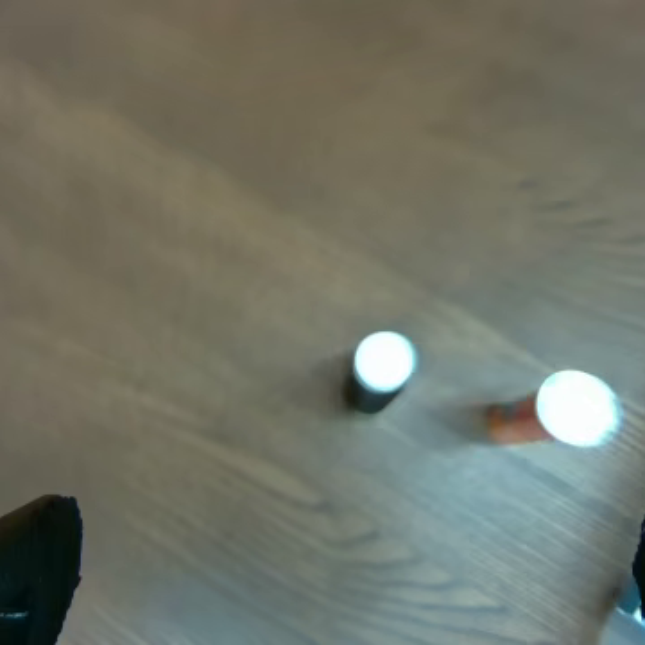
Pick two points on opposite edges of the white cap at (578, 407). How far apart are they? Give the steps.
True size ≈ 3.4 cm
Edge pixels: (578, 371), (578, 445)
Apparent size = 445 - 371 = 74 px
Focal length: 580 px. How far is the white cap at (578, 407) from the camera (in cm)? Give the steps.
Distance = focal length × true size / apparent size = 580 × 3.4 / 74 = 26.6 cm
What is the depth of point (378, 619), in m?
0.376
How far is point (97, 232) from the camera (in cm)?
43.9
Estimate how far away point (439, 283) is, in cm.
42.9
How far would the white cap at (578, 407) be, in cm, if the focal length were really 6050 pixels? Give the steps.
Distance = focal length × true size / apparent size = 6050 × 3.4 / 74 = 278.0 cm
